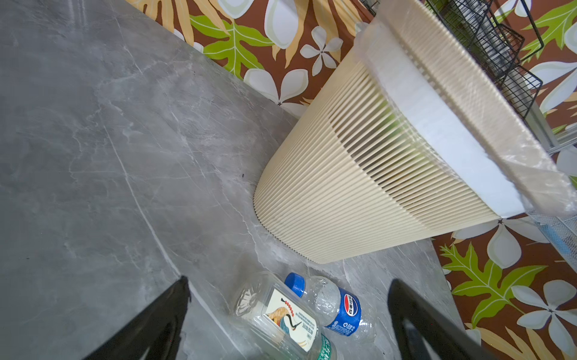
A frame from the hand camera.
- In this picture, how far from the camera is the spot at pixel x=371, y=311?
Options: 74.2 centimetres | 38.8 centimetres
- 38.8 centimetres
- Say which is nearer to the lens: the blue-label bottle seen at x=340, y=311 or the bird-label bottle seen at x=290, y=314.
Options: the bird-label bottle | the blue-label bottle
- the bird-label bottle
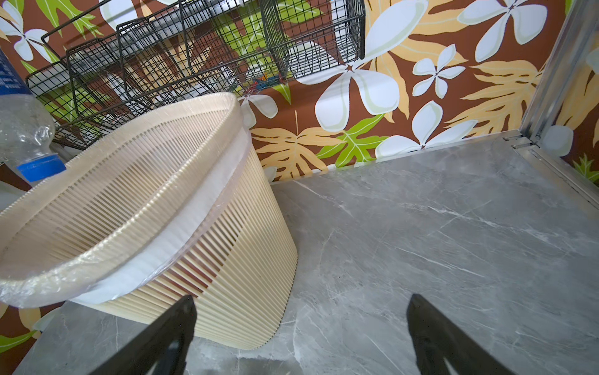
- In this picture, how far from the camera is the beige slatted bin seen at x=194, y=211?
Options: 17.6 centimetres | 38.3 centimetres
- 17.6 centimetres
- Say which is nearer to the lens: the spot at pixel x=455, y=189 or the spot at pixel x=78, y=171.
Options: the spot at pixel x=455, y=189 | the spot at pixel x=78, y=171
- the spot at pixel x=78, y=171
